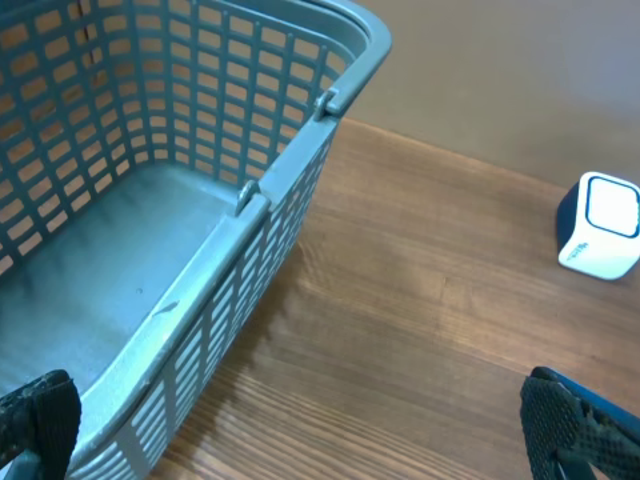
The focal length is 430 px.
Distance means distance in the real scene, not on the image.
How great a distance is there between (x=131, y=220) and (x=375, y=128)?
443mm

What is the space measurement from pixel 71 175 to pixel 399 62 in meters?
0.49

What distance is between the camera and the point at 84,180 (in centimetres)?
47.4

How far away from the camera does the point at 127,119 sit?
0.50m

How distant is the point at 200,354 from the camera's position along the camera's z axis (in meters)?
0.28

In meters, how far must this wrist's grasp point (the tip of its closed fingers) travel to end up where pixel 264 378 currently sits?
0.36

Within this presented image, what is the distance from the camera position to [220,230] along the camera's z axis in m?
0.18

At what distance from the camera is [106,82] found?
0.45 meters

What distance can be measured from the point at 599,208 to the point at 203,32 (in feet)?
1.79

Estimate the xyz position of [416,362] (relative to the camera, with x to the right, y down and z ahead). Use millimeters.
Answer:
(105, 134, 477)

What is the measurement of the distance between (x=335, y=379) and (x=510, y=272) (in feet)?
0.96

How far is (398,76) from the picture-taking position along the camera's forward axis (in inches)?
27.17

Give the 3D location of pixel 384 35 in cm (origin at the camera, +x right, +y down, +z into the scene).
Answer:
(5.1, -16.4, 34.7)

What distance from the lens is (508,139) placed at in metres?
0.71

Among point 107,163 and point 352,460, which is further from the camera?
point 107,163

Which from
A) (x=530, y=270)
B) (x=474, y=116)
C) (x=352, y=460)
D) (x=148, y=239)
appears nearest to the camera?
(x=352, y=460)

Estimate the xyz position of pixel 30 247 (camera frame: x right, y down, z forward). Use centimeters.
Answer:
(-30.5, 0.8, 43.9)

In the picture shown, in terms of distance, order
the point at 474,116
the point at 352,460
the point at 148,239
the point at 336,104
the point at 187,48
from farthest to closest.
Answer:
the point at 474,116 > the point at 148,239 > the point at 187,48 > the point at 352,460 > the point at 336,104

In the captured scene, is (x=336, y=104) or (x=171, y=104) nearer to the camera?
(x=336, y=104)

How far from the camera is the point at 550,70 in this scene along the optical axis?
2.034 ft

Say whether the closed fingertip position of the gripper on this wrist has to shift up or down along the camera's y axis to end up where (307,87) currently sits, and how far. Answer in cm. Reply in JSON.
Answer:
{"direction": "up", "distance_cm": 18.5}

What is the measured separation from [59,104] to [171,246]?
0.600 ft

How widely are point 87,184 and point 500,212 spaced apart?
57.0 centimetres

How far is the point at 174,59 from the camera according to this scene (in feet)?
1.53

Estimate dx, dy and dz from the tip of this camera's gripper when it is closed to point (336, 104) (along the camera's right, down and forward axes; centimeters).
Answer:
(1.5, -11.6, 16.9)

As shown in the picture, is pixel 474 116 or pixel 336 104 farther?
pixel 474 116

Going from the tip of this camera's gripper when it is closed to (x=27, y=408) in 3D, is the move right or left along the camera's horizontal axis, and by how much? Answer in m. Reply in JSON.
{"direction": "left", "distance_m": 0.048}
